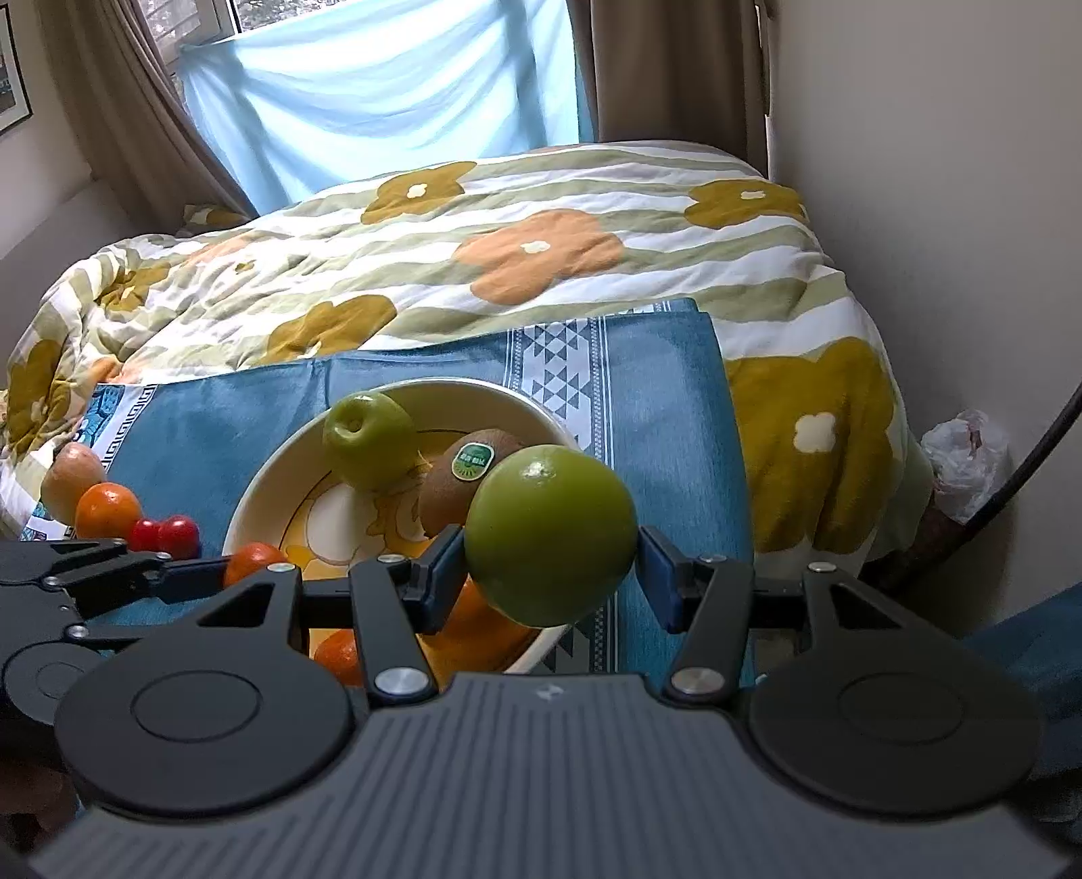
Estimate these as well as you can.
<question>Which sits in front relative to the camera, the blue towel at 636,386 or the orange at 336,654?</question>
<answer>orange</answer>
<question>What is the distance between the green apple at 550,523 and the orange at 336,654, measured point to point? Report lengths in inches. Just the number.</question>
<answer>5.0</answer>
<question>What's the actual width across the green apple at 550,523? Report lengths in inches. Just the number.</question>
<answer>1.8</answer>
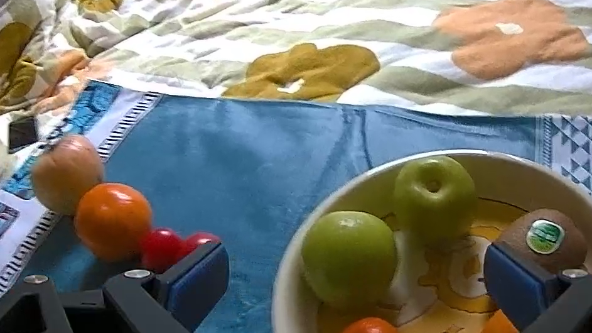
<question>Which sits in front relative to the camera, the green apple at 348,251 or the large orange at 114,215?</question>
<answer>green apple</answer>
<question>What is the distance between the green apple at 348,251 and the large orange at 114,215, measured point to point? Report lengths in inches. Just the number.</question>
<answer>7.2</answer>
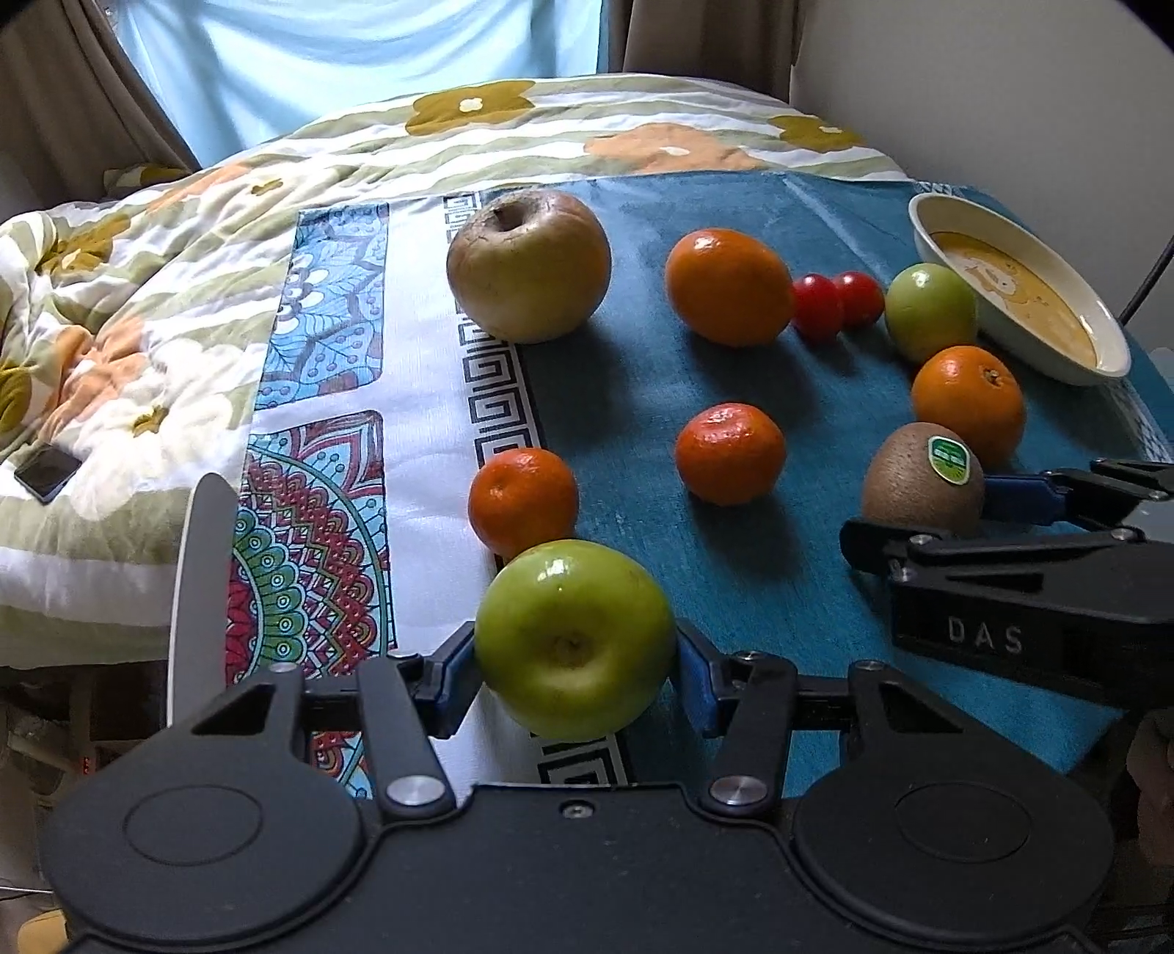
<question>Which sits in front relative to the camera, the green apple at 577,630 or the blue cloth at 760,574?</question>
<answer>green apple</answer>
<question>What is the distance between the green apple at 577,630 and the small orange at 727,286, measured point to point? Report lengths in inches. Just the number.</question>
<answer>6.4</answer>
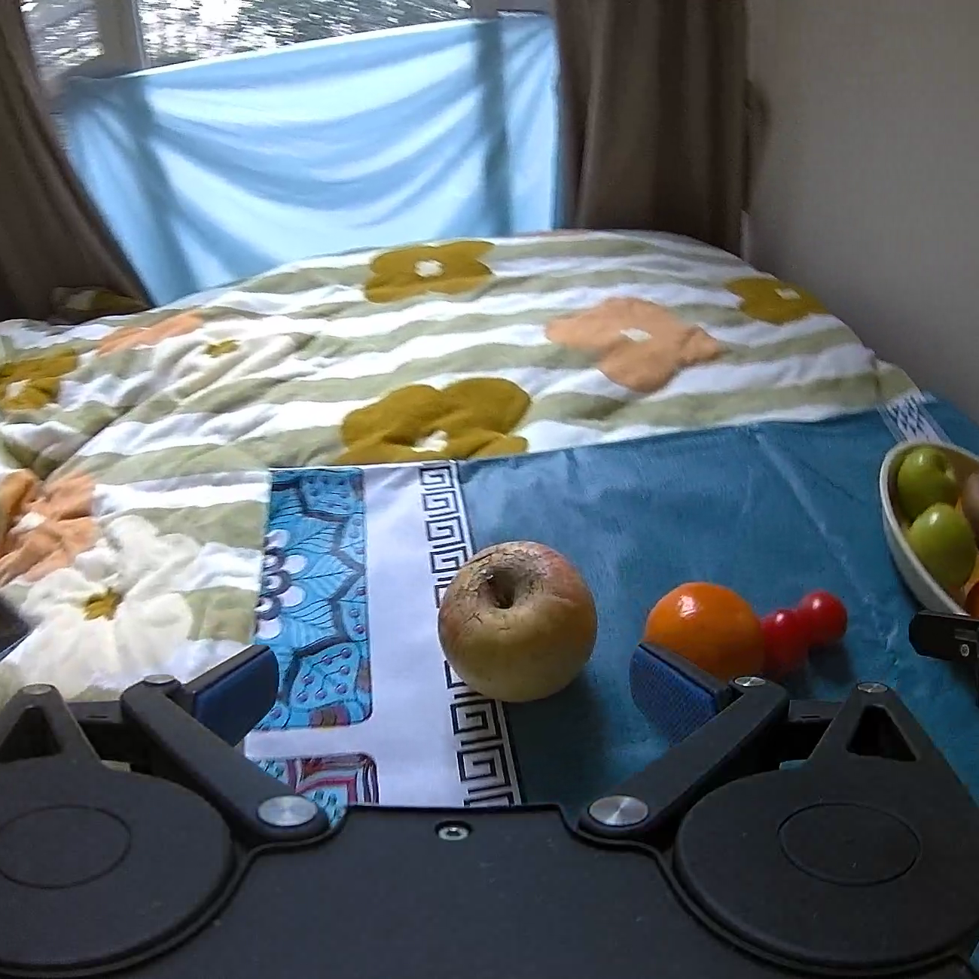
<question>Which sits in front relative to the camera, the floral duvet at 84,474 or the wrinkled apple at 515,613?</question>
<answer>wrinkled apple</answer>
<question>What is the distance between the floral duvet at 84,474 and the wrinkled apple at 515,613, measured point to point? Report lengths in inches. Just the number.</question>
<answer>32.0</answer>
